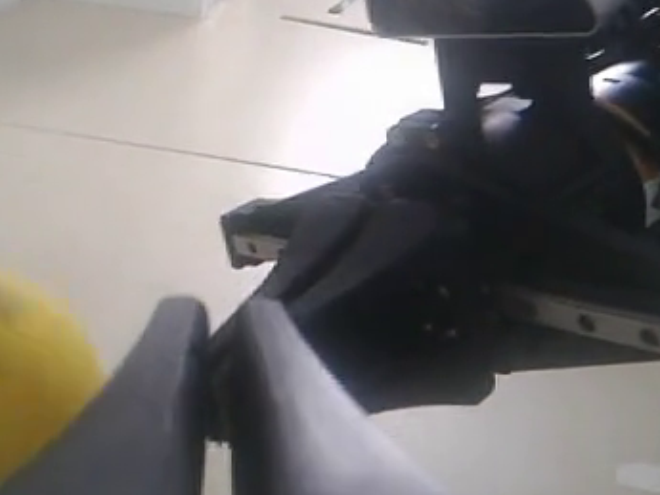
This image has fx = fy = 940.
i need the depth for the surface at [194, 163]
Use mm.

752 mm

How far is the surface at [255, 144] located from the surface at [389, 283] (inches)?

22.2 in

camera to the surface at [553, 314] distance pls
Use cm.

24.7 cm

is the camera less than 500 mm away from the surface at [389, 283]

Yes

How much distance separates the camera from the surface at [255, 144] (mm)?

799 mm

